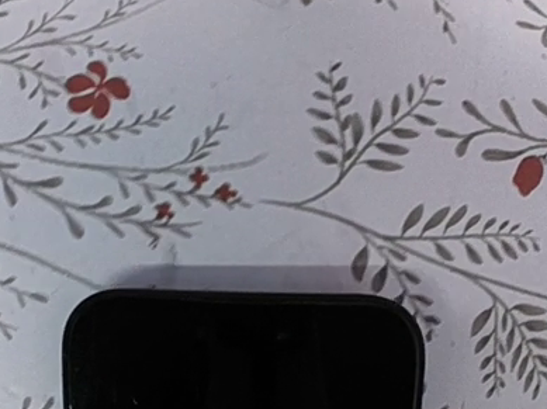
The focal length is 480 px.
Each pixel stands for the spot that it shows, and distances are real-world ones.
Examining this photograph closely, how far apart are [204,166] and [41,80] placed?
4.4 cm

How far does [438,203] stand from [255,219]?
0.131 feet

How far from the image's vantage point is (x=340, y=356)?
84 millimetres

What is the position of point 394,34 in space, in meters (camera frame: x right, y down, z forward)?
(0.029, -0.040, 0.106)

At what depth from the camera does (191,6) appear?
0.103 meters

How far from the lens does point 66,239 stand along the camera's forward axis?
0.094 m

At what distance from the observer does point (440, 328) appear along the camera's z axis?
97 millimetres

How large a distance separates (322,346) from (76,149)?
6.5 cm

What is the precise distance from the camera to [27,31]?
0.100 m

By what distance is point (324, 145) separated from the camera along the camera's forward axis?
0.101 m

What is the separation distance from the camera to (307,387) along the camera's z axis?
0.083 meters

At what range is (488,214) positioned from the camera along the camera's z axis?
10.2 centimetres

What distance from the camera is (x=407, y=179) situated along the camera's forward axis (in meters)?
0.101

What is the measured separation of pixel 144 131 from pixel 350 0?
57 mm

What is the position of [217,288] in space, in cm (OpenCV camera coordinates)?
(-1.1, 1.7, 9.5)

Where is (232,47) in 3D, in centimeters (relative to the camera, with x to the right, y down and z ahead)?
(-0.9, -3.5, 10.2)

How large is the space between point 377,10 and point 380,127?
29 millimetres

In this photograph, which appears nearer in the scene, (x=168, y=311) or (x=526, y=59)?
(x=168, y=311)

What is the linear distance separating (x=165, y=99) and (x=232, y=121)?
15 millimetres
